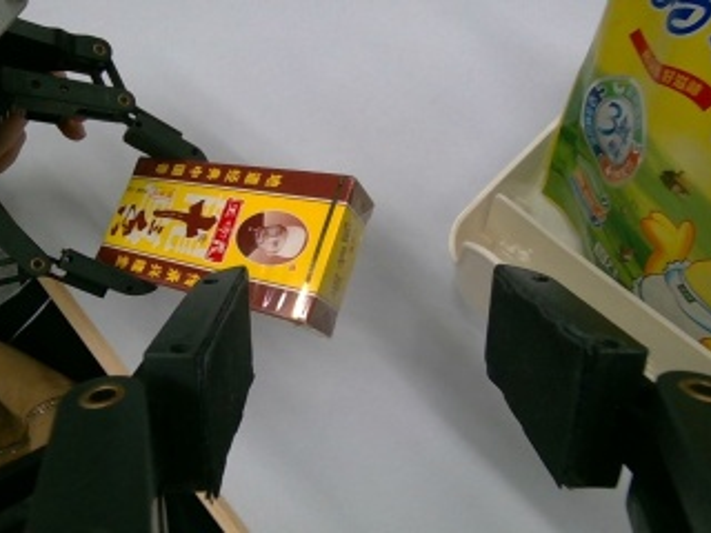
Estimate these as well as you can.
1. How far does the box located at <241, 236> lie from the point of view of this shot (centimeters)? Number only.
19.1
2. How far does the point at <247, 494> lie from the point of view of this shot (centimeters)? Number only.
24.2
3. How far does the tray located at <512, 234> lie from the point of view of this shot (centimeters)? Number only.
23.4
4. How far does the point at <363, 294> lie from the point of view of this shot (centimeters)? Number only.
27.3
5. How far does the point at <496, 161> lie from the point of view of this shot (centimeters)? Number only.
29.3
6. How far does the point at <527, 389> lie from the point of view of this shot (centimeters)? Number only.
8.7
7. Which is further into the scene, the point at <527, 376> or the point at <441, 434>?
point at <441, 434>
